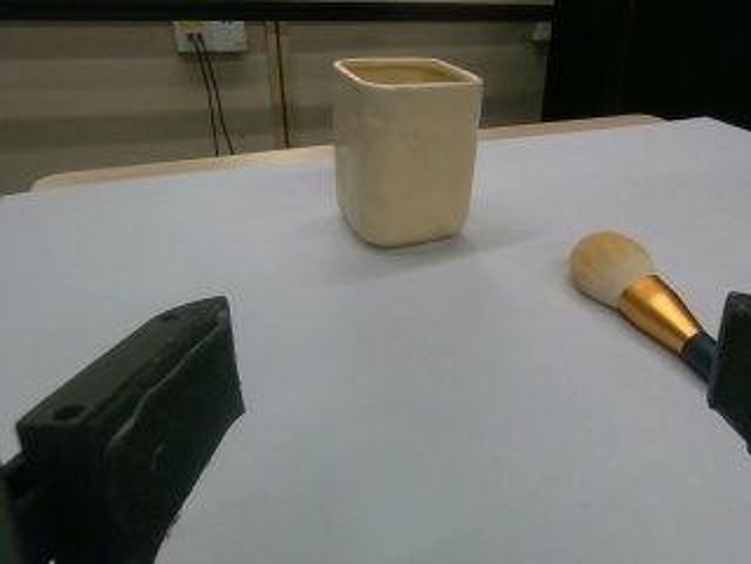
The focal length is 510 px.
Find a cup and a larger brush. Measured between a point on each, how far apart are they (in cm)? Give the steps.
Cup: at (409, 149), depth ≈ 31.2 cm
Larger brush: at (637, 292), depth ≈ 28.8 cm
Offset in the image plane ≈ 15.6 cm
Depth offset = 31.2 - 28.8 = 2.4 cm
Distance = √(offset in the image plane² + depth offset²) = √(15.6² + 2.4²) = 15.8 cm
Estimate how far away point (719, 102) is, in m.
1.27
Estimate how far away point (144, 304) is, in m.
0.29
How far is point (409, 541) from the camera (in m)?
0.18
